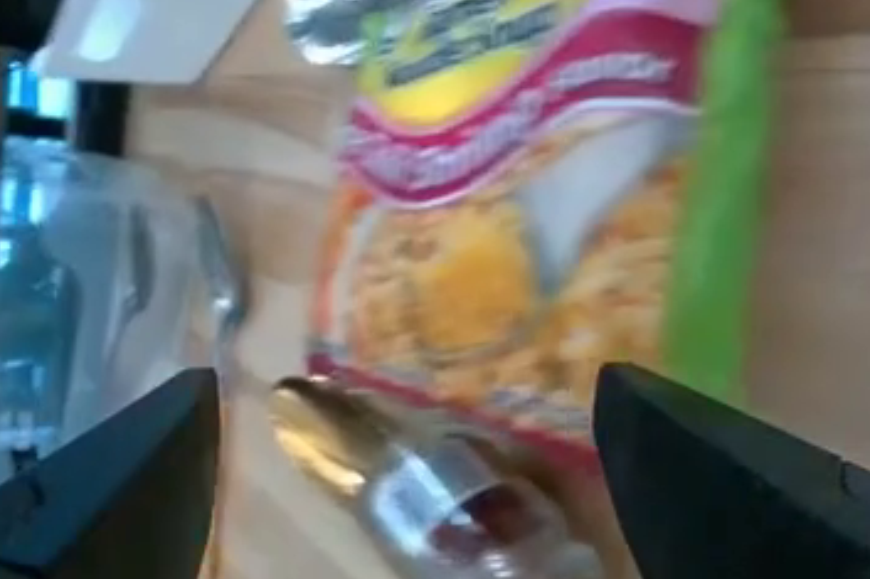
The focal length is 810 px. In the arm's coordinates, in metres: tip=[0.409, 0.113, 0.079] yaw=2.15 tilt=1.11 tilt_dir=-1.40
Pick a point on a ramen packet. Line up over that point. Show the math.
Ramen packet: at (550, 205)
Spot straight below the gripper: (803, 372)
Gap right in the picture ≈ -0.021 m
Gap up in the picture ≈ 0.030 m
Picture right, in the arm's axes = (cos(yaw), sin(yaw)) = (cos(2.15), sin(2.15)) = (-0.547, 0.837)
Picture up, in the arm's axes = (-sin(yaw), cos(yaw)) = (-0.837, -0.547)
Move = gap right * picture right + gap up * picture up = -0.021 * (-0.547, 0.837) + 0.030 * (-0.837, -0.547) = (-0.014, -0.034) m
Goal = tip + move = (0.409, 0.113) + (-0.014, -0.034) = (0.395, 0.079) m
Length of the move = sqrt((-0.014)^2 + (-0.034)^2) = 0.037 m
Lined up before the move (within 0.02 m)? 0.037 >= 0.02, so no
